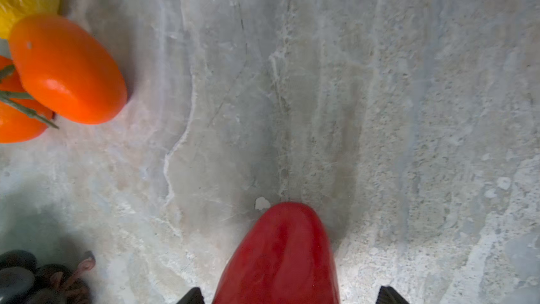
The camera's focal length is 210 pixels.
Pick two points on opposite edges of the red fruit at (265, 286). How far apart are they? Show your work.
Real size ≈ 5.1 cm
Opposite edges: (218, 286), (337, 286)
Apparent size = 337 - 218 = 119 px
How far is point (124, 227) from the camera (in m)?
0.133
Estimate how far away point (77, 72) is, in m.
0.092
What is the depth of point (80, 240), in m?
0.137
